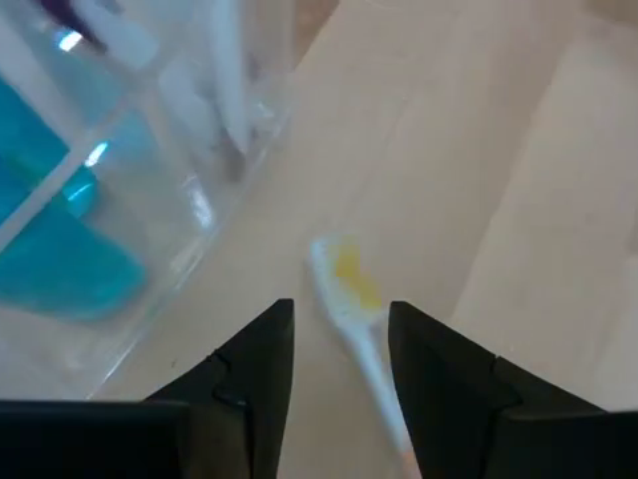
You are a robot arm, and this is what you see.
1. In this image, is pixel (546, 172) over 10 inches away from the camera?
no
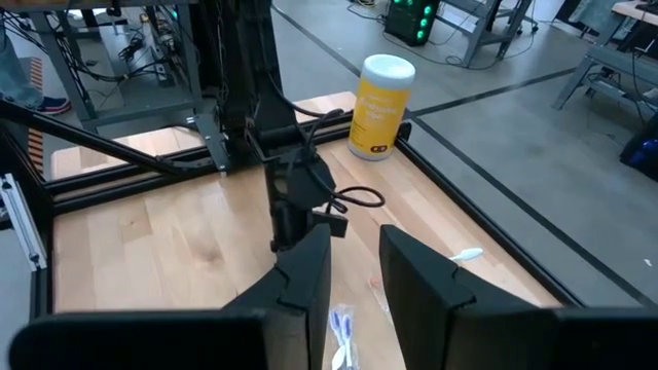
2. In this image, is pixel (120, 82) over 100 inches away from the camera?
no
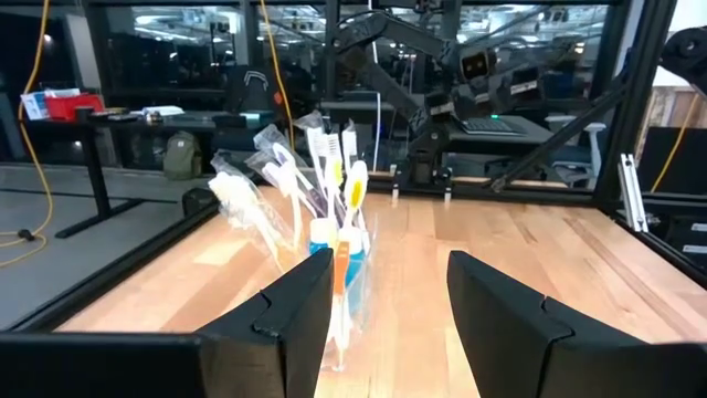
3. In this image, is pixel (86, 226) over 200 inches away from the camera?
no
